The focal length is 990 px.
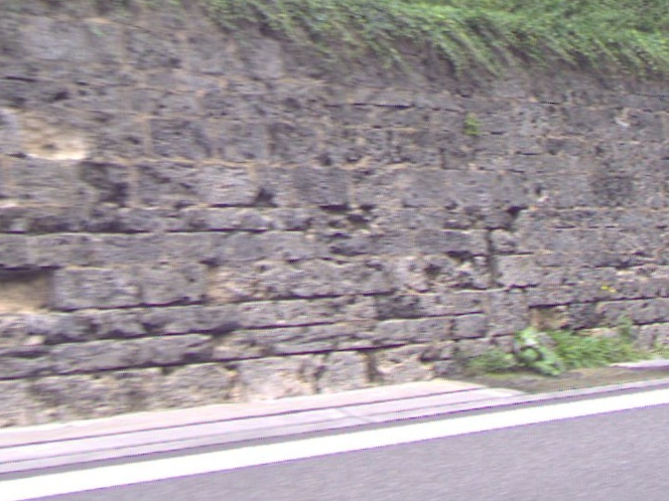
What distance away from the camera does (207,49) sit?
23.2ft

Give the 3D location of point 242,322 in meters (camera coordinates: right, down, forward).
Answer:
(-0.64, 0.47, 6.81)

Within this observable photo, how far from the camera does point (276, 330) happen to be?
6968 millimetres

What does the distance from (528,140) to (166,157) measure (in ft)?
11.9

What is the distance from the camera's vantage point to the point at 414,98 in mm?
8273

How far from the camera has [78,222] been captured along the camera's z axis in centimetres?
625

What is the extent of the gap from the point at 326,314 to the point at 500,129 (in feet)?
8.58

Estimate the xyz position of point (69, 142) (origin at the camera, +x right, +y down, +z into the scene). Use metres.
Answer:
(-1.75, -0.68, 6.34)

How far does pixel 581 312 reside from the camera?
29.4ft

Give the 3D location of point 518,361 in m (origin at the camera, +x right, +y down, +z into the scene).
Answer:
(1.44, 0.84, 8.24)

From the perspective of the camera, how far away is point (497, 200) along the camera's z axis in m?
8.67

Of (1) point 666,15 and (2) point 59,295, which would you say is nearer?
(2) point 59,295

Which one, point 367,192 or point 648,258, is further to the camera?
point 648,258

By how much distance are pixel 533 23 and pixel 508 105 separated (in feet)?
2.94

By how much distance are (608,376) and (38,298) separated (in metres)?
4.32

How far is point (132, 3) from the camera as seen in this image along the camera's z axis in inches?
267

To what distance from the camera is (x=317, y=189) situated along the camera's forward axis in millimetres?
7398

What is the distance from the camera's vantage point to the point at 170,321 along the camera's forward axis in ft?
21.2

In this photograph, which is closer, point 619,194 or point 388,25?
point 388,25

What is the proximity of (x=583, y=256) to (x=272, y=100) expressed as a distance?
332cm

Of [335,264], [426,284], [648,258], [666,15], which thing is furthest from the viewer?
[666,15]

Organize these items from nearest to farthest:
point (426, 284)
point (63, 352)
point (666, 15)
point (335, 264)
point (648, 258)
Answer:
point (63, 352) → point (335, 264) → point (426, 284) → point (648, 258) → point (666, 15)

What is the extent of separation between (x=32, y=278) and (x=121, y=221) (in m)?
0.72
